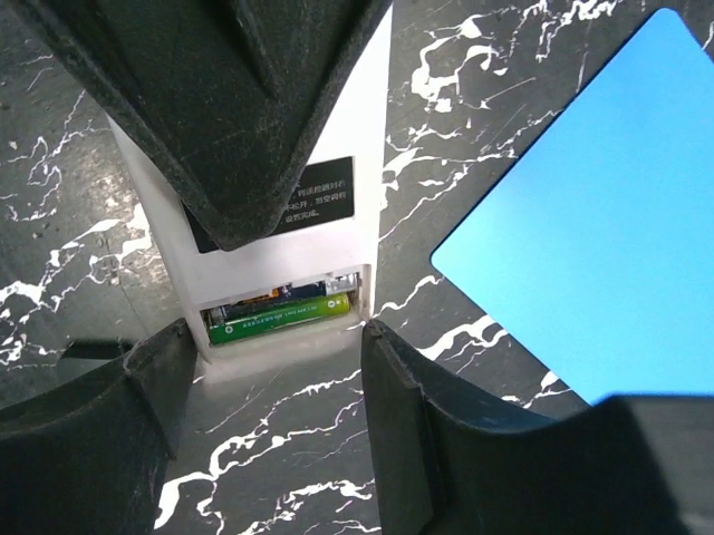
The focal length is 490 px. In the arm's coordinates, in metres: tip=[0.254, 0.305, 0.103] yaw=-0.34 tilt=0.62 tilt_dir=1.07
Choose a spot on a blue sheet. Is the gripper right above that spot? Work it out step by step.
Blue sheet: pixel (610, 250)
Where the gripper would land: (275, 329)
Gap right in the image ≈ 0.185 m
Gap up in the image ≈ 0.001 m
Image right, in the arm's axes = (cos(yaw), sin(yaw)) = (cos(-0.34), sin(-0.34)) = (0.943, -0.333)
Image up, in the arm's axes = (-sin(yaw), cos(yaw)) = (0.333, 0.943)
Move = gap right · image right + gap up · image up = 0.185 · (0.943, -0.333) + 0.001 · (0.333, 0.943) = (0.175, -0.061) m
New position = tip + move = (0.254, 0.305) + (0.175, -0.061) = (0.429, 0.244) m
Distance to move = √(0.175² + (-0.061)²) = 0.185 m
Lined up (within 0.02 m)? 0.185 ≥ 0.02, so no
